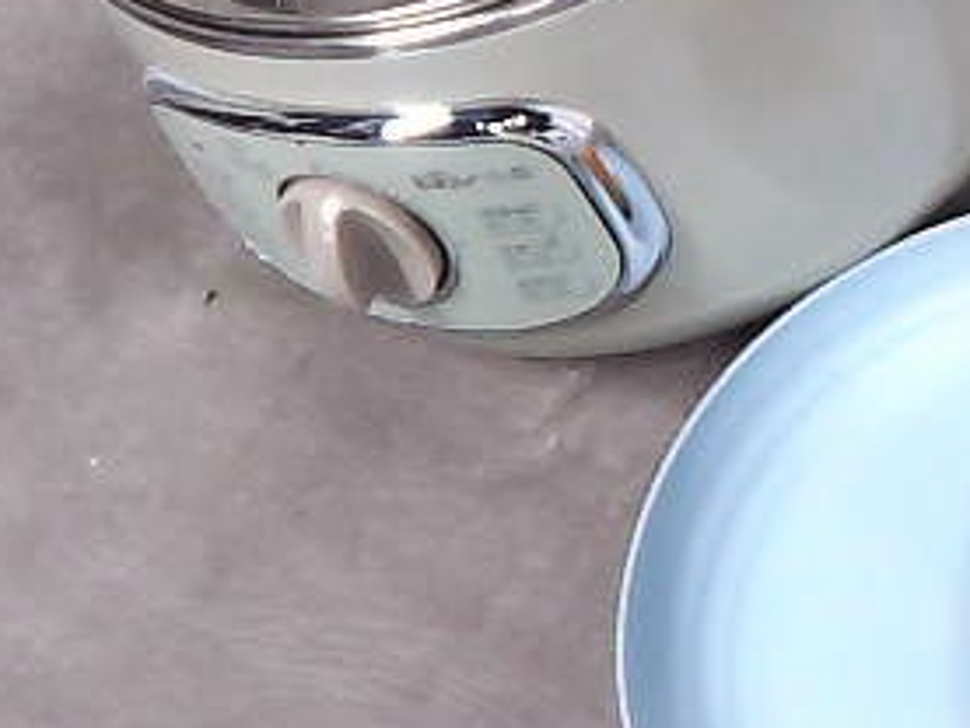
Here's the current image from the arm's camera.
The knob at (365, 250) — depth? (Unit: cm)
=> 34.2
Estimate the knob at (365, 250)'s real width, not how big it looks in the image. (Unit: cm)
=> 4.0
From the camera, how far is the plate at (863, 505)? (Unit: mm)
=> 369
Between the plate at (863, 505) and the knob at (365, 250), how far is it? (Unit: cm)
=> 12.9
